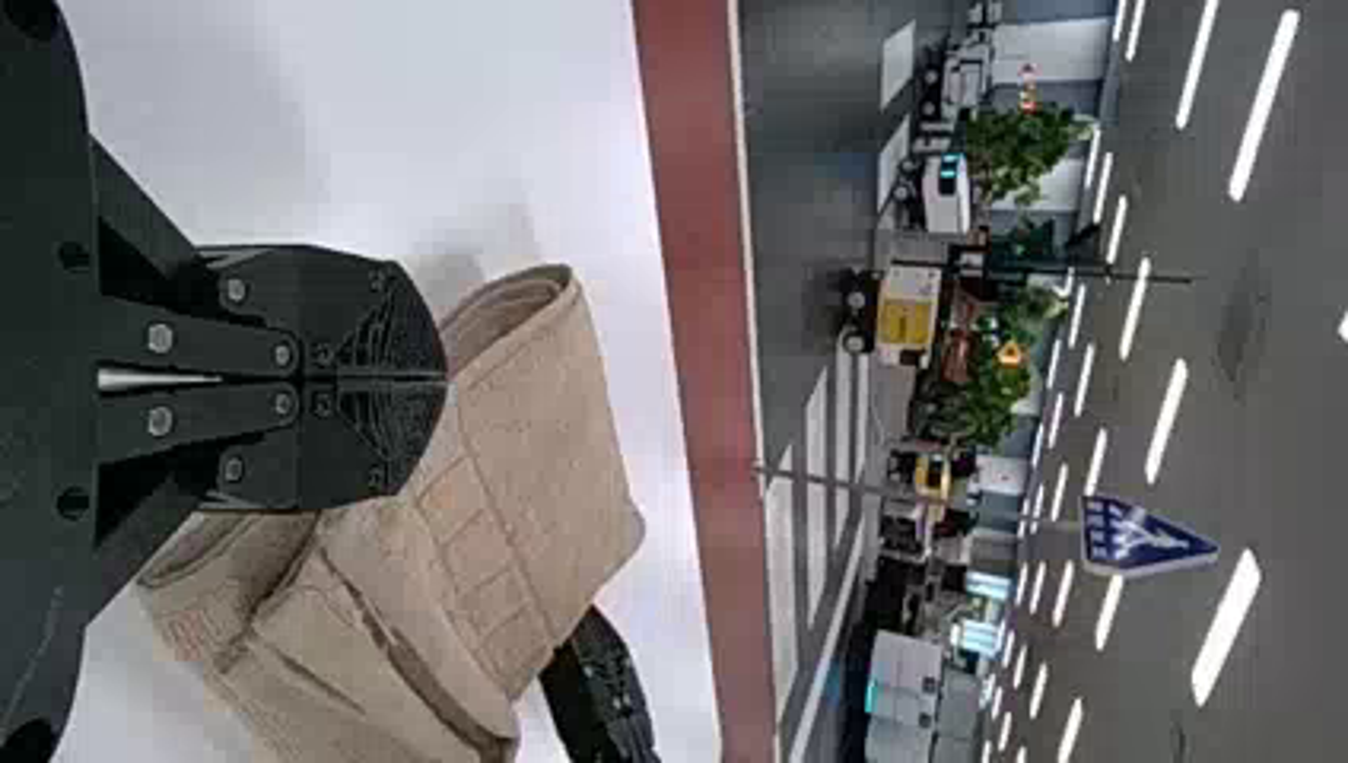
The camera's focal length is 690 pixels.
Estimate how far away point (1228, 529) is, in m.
4.371
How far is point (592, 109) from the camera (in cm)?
39.5
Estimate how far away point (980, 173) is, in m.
8.080
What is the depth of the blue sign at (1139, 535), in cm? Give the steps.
Real span ≈ 47.0 cm
Opposite edges: (1082, 535), (1200, 535)
Span in the image = 1200 - 1082 = 118 px
Distance from the camera = focal length × real span / span in the image = 690 × 47.0 / 118 = 274.8 cm
